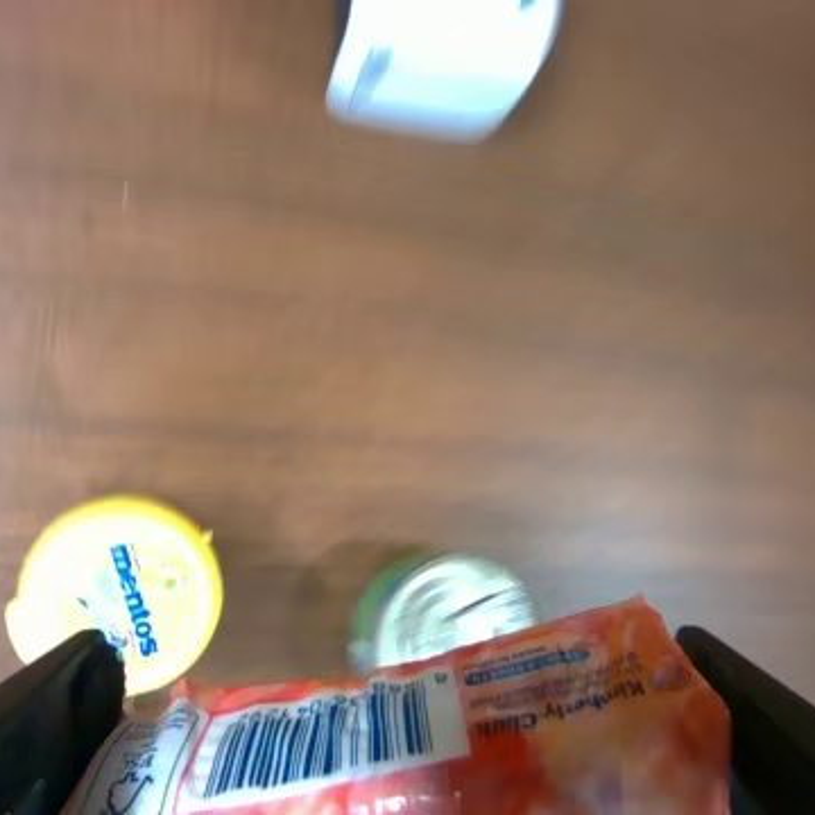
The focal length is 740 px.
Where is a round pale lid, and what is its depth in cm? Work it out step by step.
Position in the image: (118, 578)
Endpoints: (26, 562), (216, 621)
Apparent span = sqrt((216 - 26)**2 + (621 - 562)**2) = 199 px
Real span ~ 5.7 cm
Distance from the camera = focal length * real span / apparent span = 740 * 5.7 / 199 = 21.2 cm
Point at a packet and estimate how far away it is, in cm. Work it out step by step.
Position in the image: (562, 721)
Endpoints: (168, 706), (723, 706)
Apparent span = 723 - 168 = 555 px
Real span ~ 6.1 cm
Distance from the camera = focal length * real span / apparent span = 740 * 6.1 / 555 = 8.1 cm
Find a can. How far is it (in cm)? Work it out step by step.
Position in the image: (442, 603)
Endpoints: (353, 627), (517, 577)
Apparent span = sqrt((517 - 353)**2 + (627 - 577)**2) = 171 px
Real span ~ 7.4 cm
Distance from the camera = focal length * real span / apparent span = 740 * 7.4 / 171 = 32.0 cm
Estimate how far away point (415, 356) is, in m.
0.35
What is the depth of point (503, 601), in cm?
31.6
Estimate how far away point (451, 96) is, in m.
0.33
